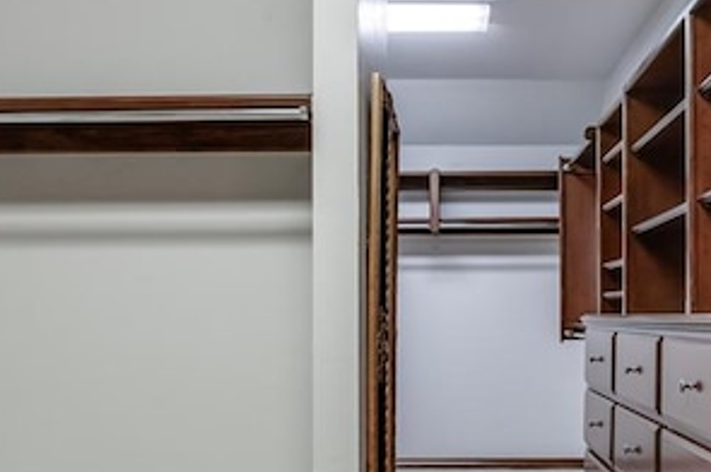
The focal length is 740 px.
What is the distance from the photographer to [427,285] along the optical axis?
214 inches

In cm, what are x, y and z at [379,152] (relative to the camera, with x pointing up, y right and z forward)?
(22, 8, 208)

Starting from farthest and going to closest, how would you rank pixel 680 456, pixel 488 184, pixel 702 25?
pixel 488 184 → pixel 702 25 → pixel 680 456

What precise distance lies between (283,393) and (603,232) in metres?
2.06

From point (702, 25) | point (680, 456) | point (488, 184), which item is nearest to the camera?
point (680, 456)

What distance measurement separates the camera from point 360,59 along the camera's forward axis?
213cm

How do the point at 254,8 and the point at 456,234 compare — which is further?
the point at 456,234

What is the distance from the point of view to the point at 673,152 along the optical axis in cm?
306

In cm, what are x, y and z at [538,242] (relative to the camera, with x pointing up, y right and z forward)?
(-5, 137, 538)

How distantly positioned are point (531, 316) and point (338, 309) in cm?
361

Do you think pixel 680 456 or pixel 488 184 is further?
pixel 488 184

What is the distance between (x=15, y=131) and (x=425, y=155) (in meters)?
3.58

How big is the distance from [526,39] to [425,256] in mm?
1747

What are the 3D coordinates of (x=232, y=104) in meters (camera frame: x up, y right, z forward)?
(0.34, -0.31, 2.11)

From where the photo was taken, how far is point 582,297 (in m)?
4.40

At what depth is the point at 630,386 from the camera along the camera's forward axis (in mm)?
2323

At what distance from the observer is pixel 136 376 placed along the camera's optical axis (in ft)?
8.16

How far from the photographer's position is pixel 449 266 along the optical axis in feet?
17.8

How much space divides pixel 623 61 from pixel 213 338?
3300mm

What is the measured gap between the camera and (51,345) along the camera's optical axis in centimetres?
254

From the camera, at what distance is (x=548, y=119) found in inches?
208

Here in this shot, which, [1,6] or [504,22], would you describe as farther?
[504,22]

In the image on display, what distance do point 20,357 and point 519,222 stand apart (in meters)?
3.41
